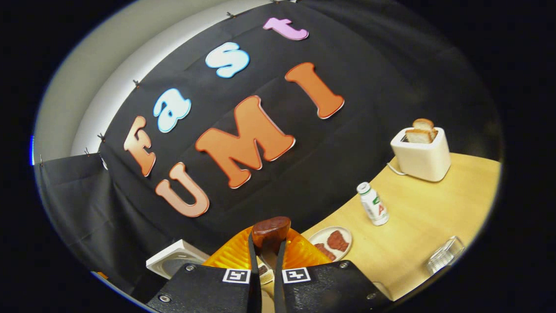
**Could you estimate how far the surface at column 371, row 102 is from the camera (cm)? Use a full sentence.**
Along the camera's viewing axis, the surface at column 371, row 102 is 64.0 centimeters out.

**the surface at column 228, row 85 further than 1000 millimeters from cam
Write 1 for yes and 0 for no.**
0

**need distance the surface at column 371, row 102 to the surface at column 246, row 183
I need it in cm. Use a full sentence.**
The surface at column 371, row 102 and the surface at column 246, row 183 are 75.3 centimeters apart.

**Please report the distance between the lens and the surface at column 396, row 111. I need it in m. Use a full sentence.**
Measured from the camera, the surface at column 396, row 111 is 0.643 meters away.

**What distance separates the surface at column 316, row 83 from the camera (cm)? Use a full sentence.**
Seen from the camera, the surface at column 316, row 83 lies at a depth of 62.9 centimeters.

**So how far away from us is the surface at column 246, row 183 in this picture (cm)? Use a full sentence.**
From the lens, the surface at column 246, row 183 is about 69.5 centimeters away.

